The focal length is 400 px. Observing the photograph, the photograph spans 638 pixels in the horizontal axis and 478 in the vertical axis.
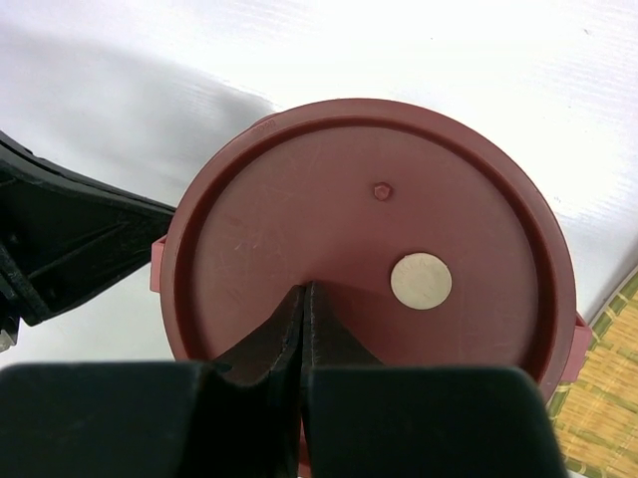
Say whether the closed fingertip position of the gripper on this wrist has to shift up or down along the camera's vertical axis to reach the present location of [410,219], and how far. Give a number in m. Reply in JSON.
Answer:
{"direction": "up", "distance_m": 0.027}

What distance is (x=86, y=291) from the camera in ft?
0.619

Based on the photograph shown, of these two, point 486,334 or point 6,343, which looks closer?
point 486,334

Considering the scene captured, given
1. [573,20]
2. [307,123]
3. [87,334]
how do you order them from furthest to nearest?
1. [87,334]
2. [573,20]
3. [307,123]

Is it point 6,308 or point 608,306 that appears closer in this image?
point 6,308

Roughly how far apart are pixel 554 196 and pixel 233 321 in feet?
0.770

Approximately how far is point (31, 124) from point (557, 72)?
411 mm

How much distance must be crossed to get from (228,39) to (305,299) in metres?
0.241

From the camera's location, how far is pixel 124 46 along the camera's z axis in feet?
0.996

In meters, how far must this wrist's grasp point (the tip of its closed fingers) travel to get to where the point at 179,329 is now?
0.051

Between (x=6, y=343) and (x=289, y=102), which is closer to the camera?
(x=6, y=343)

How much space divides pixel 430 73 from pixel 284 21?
0.109 meters

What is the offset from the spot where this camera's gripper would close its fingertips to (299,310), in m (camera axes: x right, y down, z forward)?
(-0.001, 0.001, -0.035)

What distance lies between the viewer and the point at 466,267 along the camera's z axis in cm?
13.4

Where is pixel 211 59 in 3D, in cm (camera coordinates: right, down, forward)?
(-8.2, -13.7, 29.3)

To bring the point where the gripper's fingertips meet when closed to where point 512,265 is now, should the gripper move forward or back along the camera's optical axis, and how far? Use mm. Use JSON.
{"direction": "back", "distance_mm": 18}

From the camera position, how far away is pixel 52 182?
0.543 ft

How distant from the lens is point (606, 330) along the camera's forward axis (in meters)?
0.273

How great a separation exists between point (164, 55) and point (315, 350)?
0.972 ft

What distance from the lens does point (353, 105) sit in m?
0.125

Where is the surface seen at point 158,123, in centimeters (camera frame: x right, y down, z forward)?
(-13.0, -9.4, 31.2)

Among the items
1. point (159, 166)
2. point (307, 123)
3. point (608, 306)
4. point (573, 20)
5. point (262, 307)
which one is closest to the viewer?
point (307, 123)

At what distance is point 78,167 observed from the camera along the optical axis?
0.334 m

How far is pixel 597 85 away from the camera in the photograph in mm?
250

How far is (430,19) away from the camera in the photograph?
260mm

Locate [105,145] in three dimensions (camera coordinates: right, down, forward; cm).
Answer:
(-18.0, -8.0, 32.5)

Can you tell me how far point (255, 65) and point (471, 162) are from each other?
215 millimetres
